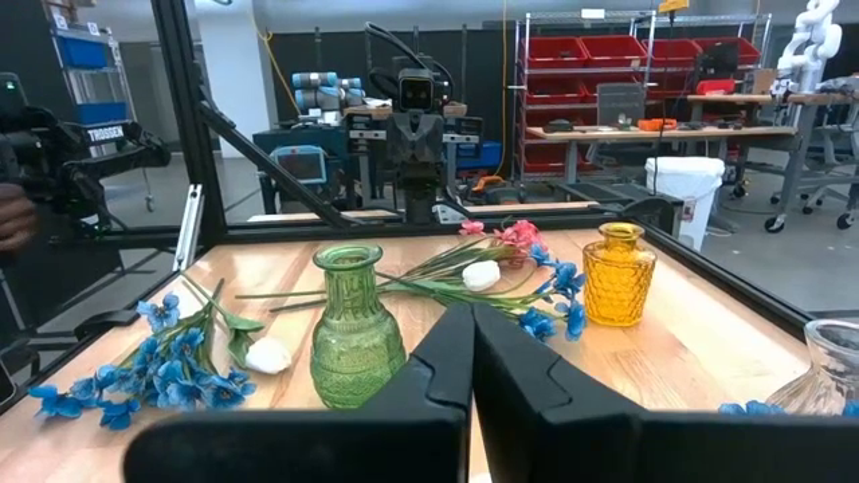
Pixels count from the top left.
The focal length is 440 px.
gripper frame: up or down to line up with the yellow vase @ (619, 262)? Shift down.
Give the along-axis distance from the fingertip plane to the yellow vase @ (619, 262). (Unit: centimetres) About 30.3 centimetres.
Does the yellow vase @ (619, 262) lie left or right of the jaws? I'm going with right.
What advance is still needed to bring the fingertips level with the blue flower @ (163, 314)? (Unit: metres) Looks like 0.206 metres.
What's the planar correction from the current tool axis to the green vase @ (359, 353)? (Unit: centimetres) You'd move 6.3 centimetres left and 12.7 centimetres down.
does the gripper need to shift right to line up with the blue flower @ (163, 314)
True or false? False.
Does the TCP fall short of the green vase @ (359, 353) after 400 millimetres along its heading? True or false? False.
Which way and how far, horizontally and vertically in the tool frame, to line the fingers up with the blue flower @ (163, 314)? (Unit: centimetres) Shift 22.6 centimetres left and 11.8 centimetres down.
